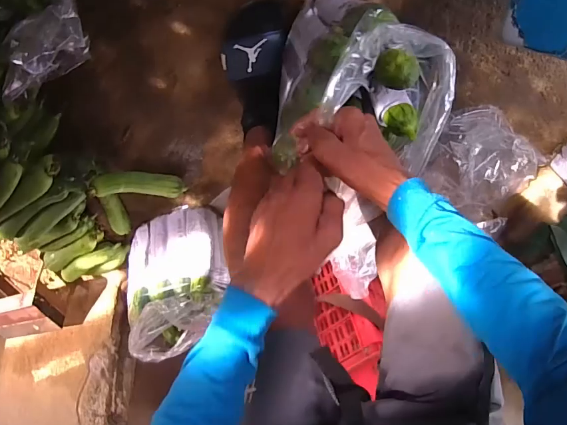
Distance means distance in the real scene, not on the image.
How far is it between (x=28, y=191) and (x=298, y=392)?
27.05 inches

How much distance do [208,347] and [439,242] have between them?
22.6cm

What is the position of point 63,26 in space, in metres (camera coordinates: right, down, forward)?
(-0.400, -0.339, 0.599)

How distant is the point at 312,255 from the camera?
0.372m

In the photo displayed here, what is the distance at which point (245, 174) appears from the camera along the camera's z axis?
24.25 inches

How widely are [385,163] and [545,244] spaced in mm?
1017

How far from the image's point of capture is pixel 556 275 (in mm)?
1026

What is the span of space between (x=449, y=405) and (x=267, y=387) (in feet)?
0.665

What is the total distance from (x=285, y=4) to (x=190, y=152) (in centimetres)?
39.3

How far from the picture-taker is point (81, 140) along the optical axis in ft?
3.187

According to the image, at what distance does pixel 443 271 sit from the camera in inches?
13.21

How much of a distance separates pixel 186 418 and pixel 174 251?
616mm

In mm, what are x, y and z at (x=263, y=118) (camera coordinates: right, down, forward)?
(-36, -159, 675)

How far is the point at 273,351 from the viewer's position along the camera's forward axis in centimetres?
43.9

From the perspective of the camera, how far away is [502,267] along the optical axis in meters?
0.302

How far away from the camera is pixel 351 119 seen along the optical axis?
39.5 centimetres

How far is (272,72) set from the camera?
681mm

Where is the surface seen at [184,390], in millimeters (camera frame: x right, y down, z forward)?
(-93, 157, 336)
